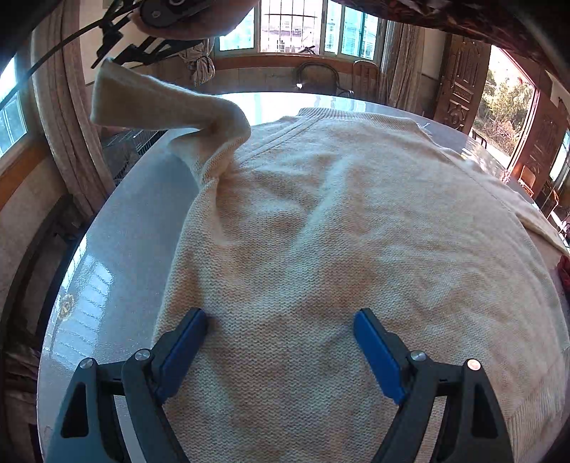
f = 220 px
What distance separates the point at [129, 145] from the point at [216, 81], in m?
1.43 m
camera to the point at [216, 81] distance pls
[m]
1.91 m
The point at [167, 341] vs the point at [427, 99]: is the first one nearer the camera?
yes
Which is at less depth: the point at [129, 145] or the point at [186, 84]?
the point at [129, 145]
